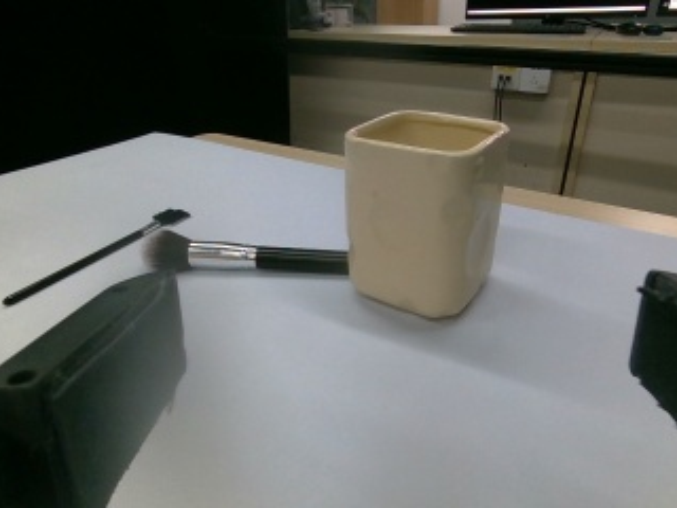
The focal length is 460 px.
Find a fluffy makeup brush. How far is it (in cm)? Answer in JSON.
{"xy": [235, 255], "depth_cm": 33.6}
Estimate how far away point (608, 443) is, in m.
0.207
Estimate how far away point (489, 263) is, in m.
0.313
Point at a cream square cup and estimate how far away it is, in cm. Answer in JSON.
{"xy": [426, 212], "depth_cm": 24.9}
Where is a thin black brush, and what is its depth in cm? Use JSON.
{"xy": [92, 257], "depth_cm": 36.5}
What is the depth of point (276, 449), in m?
0.208
